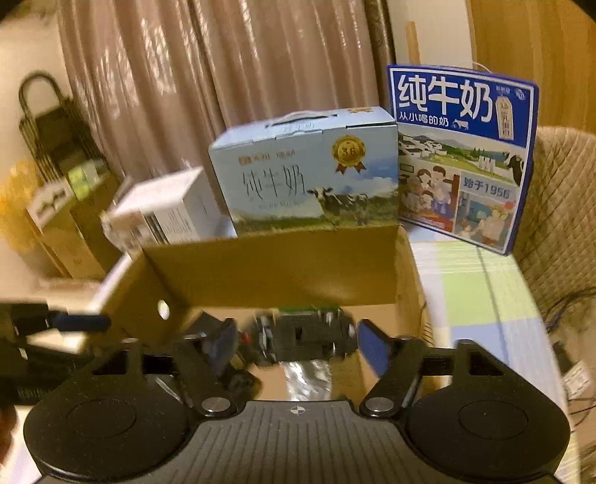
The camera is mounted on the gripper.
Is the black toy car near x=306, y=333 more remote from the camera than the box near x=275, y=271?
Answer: Nope.
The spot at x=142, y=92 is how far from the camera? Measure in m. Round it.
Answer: 1.14 meters from the camera.
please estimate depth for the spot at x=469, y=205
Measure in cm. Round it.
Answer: The spot at x=469, y=205 sits about 37 centimeters away.
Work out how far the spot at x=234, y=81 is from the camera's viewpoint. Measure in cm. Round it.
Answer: Around 110 centimeters.
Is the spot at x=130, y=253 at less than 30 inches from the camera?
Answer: Yep.
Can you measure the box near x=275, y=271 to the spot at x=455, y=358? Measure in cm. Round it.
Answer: It comes to 27 centimeters.
